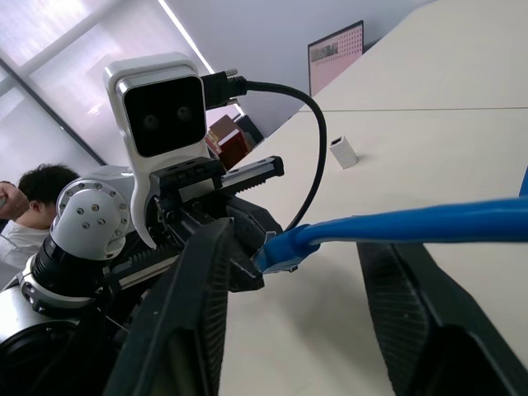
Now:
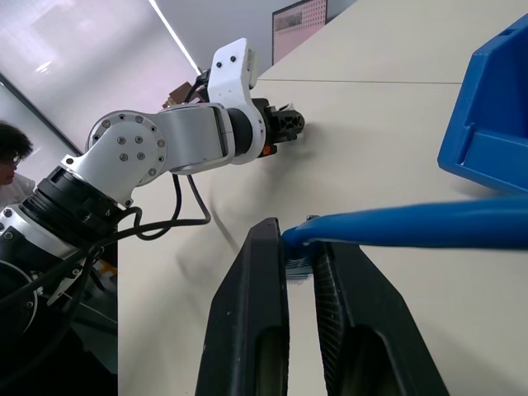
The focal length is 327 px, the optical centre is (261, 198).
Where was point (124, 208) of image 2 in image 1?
moved
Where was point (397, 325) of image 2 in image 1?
on the gripper
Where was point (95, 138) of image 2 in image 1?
moved
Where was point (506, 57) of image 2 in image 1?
out of view
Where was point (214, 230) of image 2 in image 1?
hidden
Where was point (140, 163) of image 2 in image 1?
moved
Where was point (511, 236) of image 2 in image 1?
on the gripper
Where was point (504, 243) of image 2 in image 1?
on the gripper
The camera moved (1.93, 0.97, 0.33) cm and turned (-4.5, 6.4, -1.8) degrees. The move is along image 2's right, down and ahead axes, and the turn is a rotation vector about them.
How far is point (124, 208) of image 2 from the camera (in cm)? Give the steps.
Match in image 1: it moved, so can't triangulate
Estimated depth ≈ 26.2 cm
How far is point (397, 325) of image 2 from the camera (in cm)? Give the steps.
Match in image 1: it moves with the camera, so can't triangulate
Estimated depth ≈ 6.0 cm
